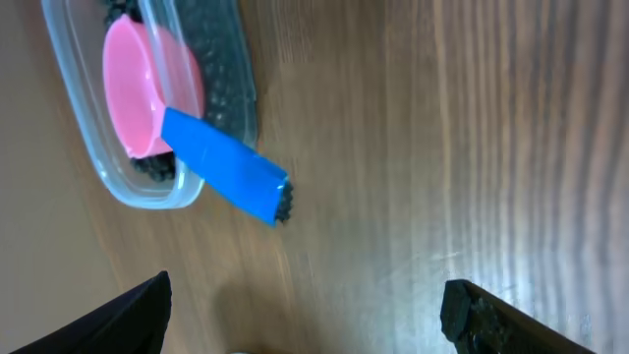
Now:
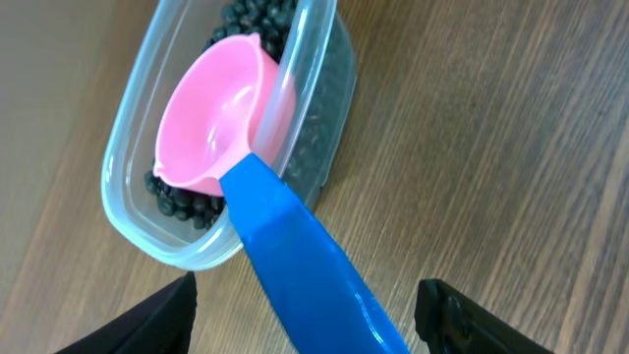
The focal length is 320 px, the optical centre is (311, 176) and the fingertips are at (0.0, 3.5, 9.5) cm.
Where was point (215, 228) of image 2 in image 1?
[178, 172]
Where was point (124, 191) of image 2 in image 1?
[122, 179]
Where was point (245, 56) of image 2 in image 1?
[130, 34]
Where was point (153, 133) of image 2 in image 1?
[115, 128]
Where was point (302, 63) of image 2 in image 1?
[159, 6]
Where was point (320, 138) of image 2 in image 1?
[227, 65]
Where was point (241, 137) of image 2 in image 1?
[156, 99]
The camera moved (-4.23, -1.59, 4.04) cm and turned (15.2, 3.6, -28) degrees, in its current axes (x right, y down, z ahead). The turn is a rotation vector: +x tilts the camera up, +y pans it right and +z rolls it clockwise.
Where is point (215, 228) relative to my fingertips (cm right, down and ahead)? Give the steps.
In image 1: (178, 172)
Lens distortion: small
Without the rotation = (178, 172) rotated by (-15.2, -3.6, 28) degrees = (151, 186)
Shift in x = 151 - 215 = -64 px
Pixels from centre = 151 - 311 = -160 px
Depth = (focal length * move right - pixels from centre * move ahead) / shift = (320 * (-4.23) - (-160) * 4.04) / (-64) = (-1353.6 - (-646.4)) / (-64) = -707.2 / (-64) = 11.1 cm
Right of the camera = (x - centre x) * depth / focal length = (215 - 311) * 11.1 / 320 = -3.3 cm
Down from the camera = (y - centre y) * depth / focal length = (228 - 176) * 11.1 / 320 = 1.8 cm
From the fingertips = (right, down, depth) - fingertips = (-3.3, 1.8, 11.1) - (0.0, 3.5, 9.5) = (-3.3, -1.7, 1.6) cm
Is that point where the fingertips would close? no
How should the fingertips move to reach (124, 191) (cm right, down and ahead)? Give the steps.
In image 1: (122, 179)
Lens distortion: small
Without the rotation = (122, 179) rotated by (-15.2, -3.6, 28) degrees = (96, 165)
Shift in x = 96 - 124 = -28 px
Pixels from centre = 96 - 311 = -215 px
Depth = (focal length * move right - pixels from centre * move ahead) / shift = (320 * (-4.23) - (-215) * 4.04) / (-28) = (-1353.6 - (-868.6)) / (-28) = -485 / (-28) = 17.3 cm
Right of the camera = (x - centre x) * depth / focal length = (124 - 311) * 17.3 / 320 = -10.1 cm
Down from the camera = (y - centre y) * depth / focal length = (191 - 176) * 17.3 / 320 = 0.8 cm
From the fingertips = (right, down, depth) - fingertips = (-10.1, 0.8, 17.3) - (0.0, 3.5, 9.5) = (-10.1, -2.7, 7.8) cm
Is that point where the fingertips would close? no
